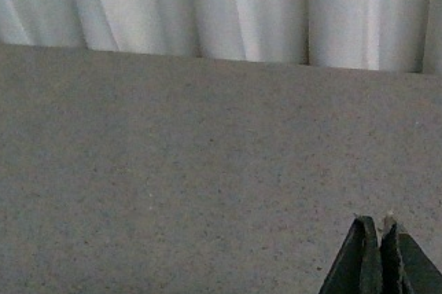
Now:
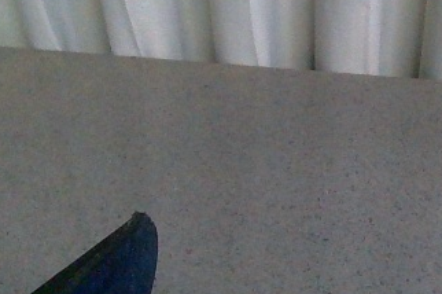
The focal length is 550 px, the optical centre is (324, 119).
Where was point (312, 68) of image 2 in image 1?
[305, 61]
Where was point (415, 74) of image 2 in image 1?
[418, 67]
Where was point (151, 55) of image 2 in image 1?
[129, 49]
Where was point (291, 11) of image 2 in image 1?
[282, 1]
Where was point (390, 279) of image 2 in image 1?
out of view
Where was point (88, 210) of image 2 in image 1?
[51, 235]
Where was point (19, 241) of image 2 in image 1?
out of view
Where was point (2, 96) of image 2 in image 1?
out of view
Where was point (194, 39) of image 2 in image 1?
[176, 32]
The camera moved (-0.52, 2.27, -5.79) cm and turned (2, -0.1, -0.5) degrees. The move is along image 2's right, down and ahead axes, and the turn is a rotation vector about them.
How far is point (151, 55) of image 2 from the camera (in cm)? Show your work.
Same point in image 1: (129, 49)
Lens distortion: small
Corrected for the turn = (129, 49) rotated by (-2, 0.1, 0.5) degrees = (131, 67)
Parallax in x = 131 - 151 = -20 px
Pixels from centre = 131 - 324 = -193 px
Depth = (focal length * move right - pixels from centre * move ahead) / parallax = (550 * (-0.52) - (-193) * (-5.79)) / (-20) = (-286 - 1117.47) / (-20) = -1403.47 / (-20) = 70.2 cm
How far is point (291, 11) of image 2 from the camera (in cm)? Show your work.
Same point in image 1: (282, 1)
Lens distortion: small
Corrected for the turn = (282, 1) rotated by (-2, 0.1, 0.5) degrees = (284, 21)
Parallax in y = 21 - 11 = 10 px
Pixels from centre = 21 - 119 = -98 px
Depth = (focal length * move down - pixels from centre * move ahead) / parallax = (550 * 2.27 - (-98) * (-5.79)) / 10 = (1248.5 - 567.42) / 10 = 681.08 / 10 = 68.1 cm
